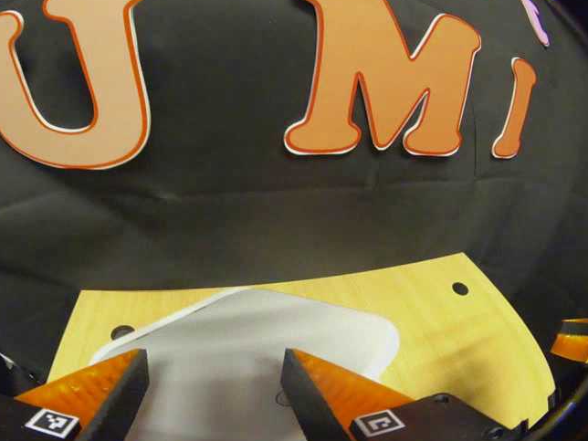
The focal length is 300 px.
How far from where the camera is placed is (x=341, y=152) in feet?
1.465

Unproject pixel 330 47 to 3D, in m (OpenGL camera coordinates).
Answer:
(0.068, 0.258, -0.331)

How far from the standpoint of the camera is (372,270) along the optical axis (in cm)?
70.8

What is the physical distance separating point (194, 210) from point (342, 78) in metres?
0.323

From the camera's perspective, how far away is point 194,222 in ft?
1.499

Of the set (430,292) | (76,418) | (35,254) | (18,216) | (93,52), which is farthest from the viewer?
(430,292)

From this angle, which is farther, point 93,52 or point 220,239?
point 220,239

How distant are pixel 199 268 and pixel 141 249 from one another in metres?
0.121

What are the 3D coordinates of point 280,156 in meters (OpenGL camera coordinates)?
(-0.017, 0.106, -0.423)

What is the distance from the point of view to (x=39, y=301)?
434 millimetres

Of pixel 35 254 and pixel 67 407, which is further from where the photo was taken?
pixel 35 254

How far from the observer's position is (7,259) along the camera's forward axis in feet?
1.138

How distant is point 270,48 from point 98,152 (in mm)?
281

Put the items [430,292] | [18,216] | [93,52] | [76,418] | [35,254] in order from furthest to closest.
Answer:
[430,292], [35,254], [18,216], [93,52], [76,418]

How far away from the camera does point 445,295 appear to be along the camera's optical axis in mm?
656

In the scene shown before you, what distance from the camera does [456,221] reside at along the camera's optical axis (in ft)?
2.257

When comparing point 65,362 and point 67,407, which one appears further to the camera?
point 65,362

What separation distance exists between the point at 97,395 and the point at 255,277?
0.509 m

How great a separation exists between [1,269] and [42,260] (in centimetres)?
10.6

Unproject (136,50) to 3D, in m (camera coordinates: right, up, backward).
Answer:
(-0.165, 0.229, -0.249)

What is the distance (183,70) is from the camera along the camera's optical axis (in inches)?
11.59

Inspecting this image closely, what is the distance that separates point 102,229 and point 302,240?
0.363 meters

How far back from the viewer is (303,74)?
13.76 inches
